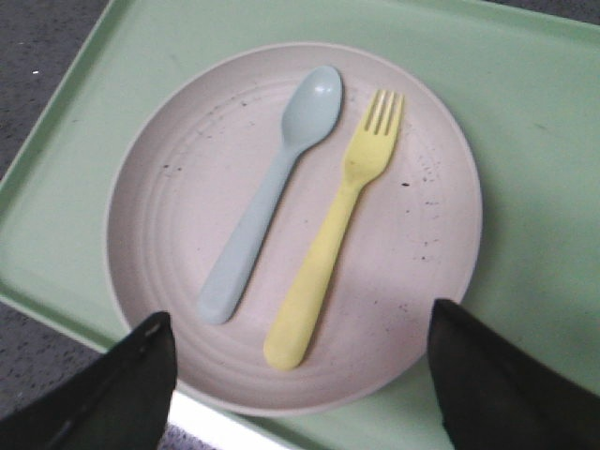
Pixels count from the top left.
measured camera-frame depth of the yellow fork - 264 millimetres
